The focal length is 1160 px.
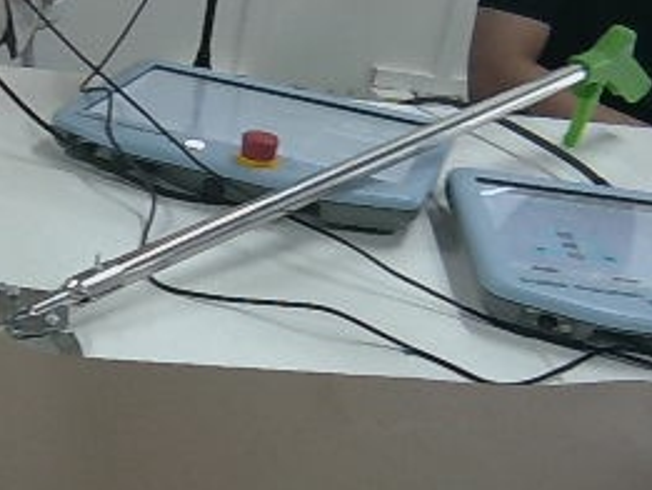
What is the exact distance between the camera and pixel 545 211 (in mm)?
887

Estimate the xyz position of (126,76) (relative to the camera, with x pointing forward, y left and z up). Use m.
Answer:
(0.995, 0.171, 0.146)

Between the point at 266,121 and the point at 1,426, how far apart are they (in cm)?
59.3

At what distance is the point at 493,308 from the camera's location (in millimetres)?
768

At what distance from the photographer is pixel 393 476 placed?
0.417 m

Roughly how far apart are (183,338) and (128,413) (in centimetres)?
26.7

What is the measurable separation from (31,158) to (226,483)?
0.541m

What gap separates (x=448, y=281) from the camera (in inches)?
32.18

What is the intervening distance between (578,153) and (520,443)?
701 millimetres

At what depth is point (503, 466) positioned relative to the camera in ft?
1.431

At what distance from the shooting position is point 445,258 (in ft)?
2.786

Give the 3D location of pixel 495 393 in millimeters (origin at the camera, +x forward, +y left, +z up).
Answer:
(484, -68, -61)

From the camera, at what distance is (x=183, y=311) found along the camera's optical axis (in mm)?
709

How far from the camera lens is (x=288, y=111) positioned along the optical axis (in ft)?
3.242

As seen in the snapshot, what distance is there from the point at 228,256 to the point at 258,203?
42mm

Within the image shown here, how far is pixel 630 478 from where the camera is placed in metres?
0.446

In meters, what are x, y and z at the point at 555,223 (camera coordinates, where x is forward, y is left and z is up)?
(0.870, -0.163, 0.015)
